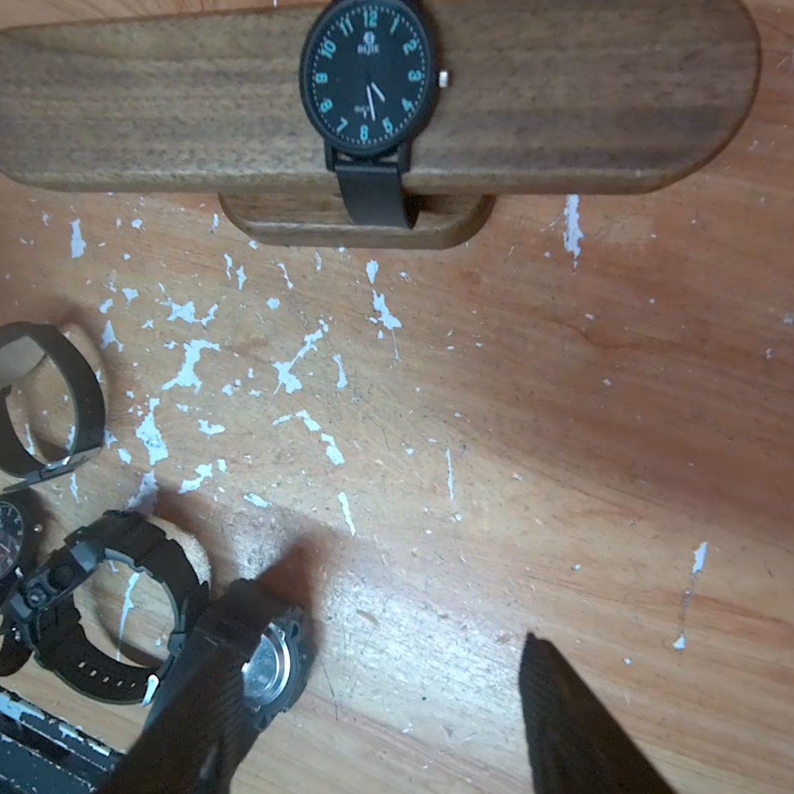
**If a second camera were placed far out along the first camera's view direction, facing back at it, which object would it see as closer, the black watch at (372,78) or the chunky watch at (271,668)?**
the chunky watch

**Scanning the photo from top to bottom, do you reach the chunky watch at (271,668) before the black watch at (372,78)?**
no

